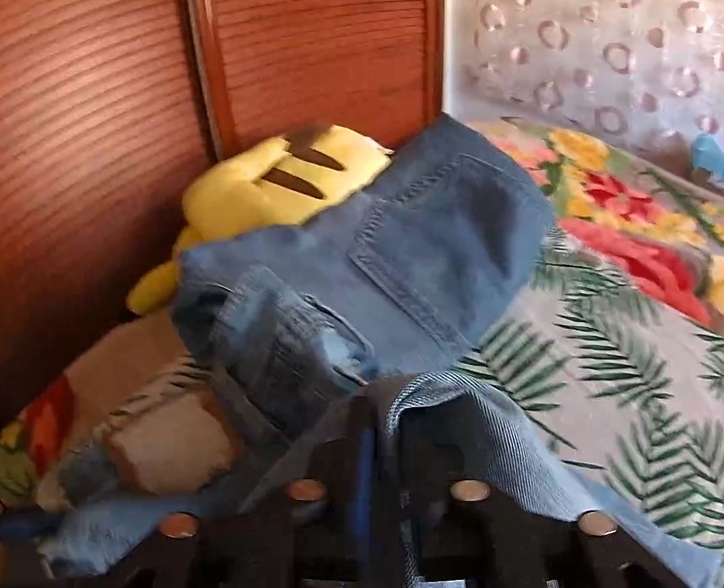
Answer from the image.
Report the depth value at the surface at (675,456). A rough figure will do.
8in
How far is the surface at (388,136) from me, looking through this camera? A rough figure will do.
43in
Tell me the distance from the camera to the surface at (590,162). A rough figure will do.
40in
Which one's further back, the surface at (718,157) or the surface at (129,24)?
The surface at (718,157)
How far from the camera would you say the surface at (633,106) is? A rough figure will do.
57in
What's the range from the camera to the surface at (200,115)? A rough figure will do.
26in
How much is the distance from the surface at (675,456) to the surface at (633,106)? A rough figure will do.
72in
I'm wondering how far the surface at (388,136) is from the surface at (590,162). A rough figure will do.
22in
